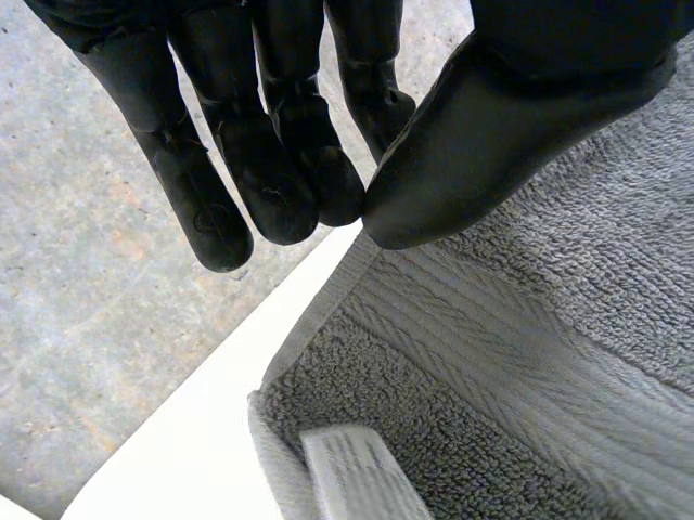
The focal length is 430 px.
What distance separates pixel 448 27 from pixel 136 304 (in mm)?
574

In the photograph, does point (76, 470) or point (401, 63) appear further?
point (401, 63)

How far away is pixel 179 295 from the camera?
48.5 centimetres

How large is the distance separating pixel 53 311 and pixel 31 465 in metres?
0.158

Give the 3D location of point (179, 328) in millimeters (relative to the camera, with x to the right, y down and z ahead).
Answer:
(-193, 75, 486)

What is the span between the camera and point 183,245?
1.588 feet

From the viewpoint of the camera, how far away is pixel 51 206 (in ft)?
1.403

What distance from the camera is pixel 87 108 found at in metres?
0.438

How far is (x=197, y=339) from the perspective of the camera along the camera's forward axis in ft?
1.625

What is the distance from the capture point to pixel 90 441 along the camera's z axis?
451 mm

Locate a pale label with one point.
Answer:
[354, 478]

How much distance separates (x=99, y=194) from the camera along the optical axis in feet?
1.461

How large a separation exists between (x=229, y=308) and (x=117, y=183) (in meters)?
0.183

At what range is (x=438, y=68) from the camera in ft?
2.045

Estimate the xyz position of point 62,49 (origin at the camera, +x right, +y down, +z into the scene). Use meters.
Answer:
(-0.289, -0.217, 0.426)

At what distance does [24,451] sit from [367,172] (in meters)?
0.497

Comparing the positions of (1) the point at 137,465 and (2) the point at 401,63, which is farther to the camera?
(2) the point at 401,63
